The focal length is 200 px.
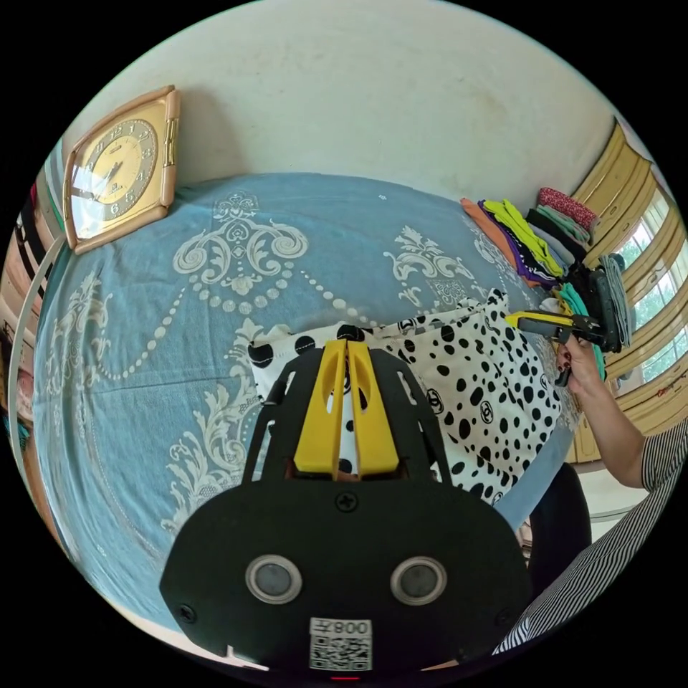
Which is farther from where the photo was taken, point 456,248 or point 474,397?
point 456,248

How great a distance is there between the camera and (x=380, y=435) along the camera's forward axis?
0.071m

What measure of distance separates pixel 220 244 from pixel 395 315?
16.12 inches

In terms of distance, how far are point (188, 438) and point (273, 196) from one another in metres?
0.611

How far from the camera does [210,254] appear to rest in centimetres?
34.3

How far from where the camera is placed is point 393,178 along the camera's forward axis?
2.108 feet

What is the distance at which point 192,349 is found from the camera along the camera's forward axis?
27.0cm

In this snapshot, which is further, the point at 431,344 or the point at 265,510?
the point at 431,344

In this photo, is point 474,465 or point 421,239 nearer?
point 474,465

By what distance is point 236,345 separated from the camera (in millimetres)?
293

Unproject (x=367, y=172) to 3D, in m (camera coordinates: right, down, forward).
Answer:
(0.086, -0.692, 0.601)

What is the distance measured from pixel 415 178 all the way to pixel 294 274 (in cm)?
78.7

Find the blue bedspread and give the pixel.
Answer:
(143, 344)

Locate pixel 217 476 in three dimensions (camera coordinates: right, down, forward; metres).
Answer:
(-0.175, 0.173, 0.211)

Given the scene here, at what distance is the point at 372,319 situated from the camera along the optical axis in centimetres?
37.0

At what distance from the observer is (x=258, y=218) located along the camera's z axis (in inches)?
16.16

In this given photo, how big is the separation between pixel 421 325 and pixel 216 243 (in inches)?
18.57

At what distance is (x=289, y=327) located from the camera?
324 millimetres
